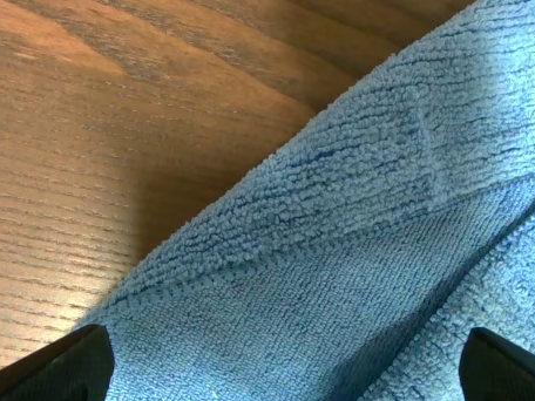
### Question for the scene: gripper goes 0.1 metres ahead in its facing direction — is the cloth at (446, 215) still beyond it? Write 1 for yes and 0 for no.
0

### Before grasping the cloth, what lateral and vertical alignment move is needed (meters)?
right by 0.059 metres and up by 0.011 metres

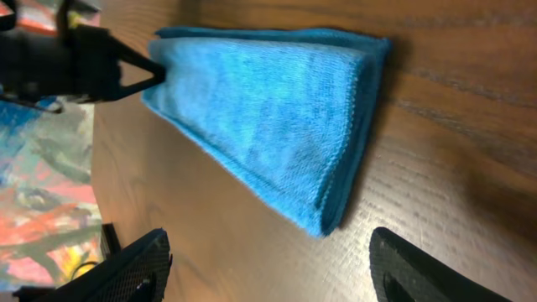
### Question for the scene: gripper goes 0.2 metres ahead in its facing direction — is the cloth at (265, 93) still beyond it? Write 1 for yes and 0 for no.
0

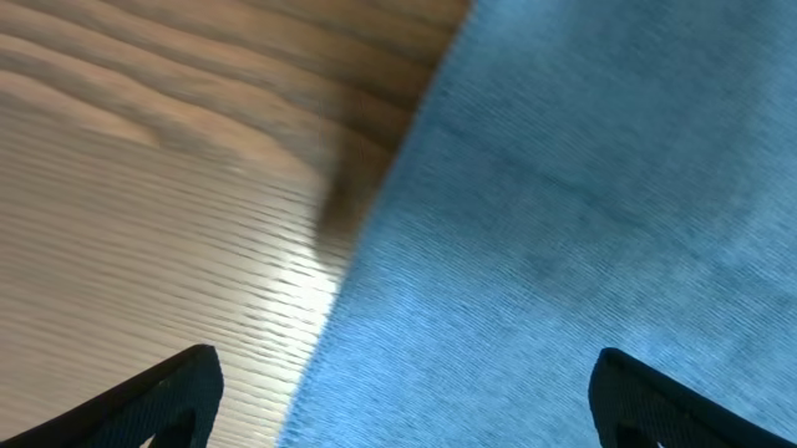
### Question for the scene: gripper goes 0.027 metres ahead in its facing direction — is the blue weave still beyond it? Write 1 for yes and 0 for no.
1

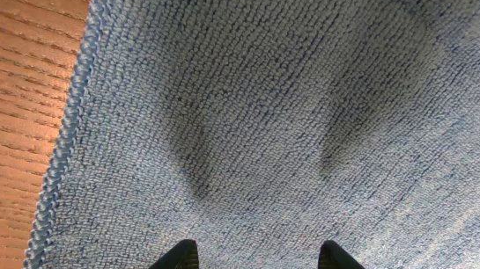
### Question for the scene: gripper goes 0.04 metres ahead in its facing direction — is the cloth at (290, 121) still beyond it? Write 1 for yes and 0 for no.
0

